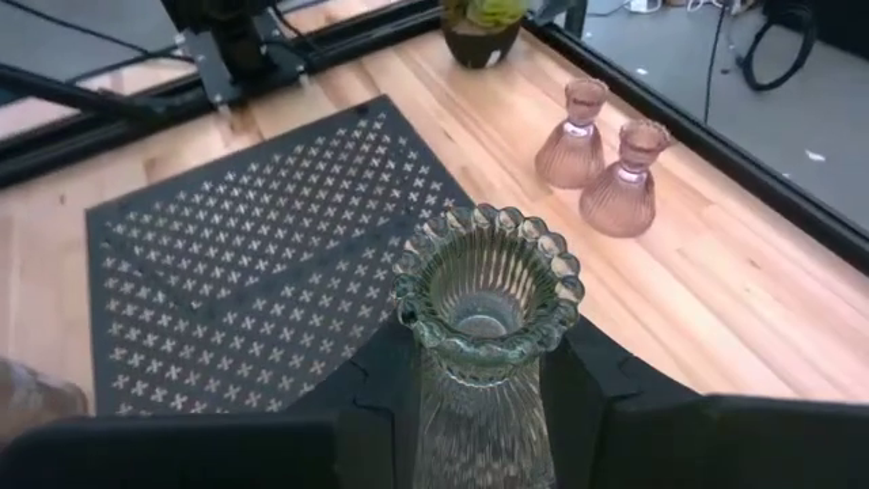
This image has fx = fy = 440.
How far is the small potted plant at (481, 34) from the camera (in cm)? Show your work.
True span ≈ 8.9 cm
Opposite edges: (444, 34), (516, 34)
Span in pixels = 516 − 444 = 72 px
Depth = focal length × true span ÷ span in pixels = 440 × 8.9 ÷ 72 = 54.4 cm
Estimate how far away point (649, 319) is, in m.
0.357
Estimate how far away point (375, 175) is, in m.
0.281
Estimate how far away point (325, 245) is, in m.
0.253
